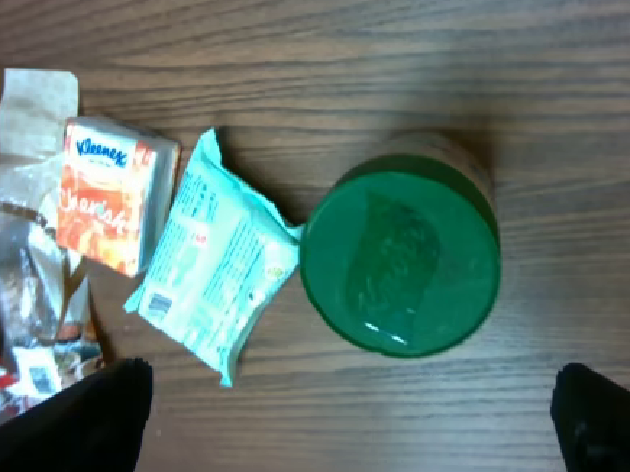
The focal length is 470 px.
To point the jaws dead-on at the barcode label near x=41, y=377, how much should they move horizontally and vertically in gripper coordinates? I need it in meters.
0.196 left; 0.142 down
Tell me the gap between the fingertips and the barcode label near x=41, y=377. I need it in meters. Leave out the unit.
0.283
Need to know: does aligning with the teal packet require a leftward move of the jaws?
yes
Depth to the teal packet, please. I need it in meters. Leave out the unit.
0.236
